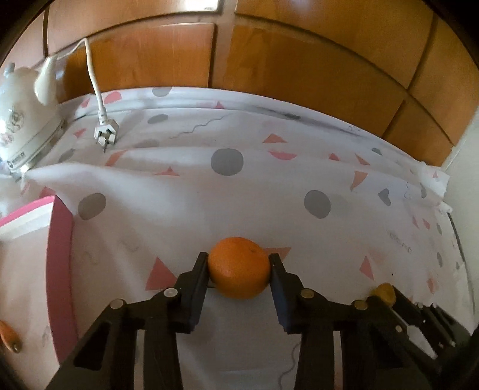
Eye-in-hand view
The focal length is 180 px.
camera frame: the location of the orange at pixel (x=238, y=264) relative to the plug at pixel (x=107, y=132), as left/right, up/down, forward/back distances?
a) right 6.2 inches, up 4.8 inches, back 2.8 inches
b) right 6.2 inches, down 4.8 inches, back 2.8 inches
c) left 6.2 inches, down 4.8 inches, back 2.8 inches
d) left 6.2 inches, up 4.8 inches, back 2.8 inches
b

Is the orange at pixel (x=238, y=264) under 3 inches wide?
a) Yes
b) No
a

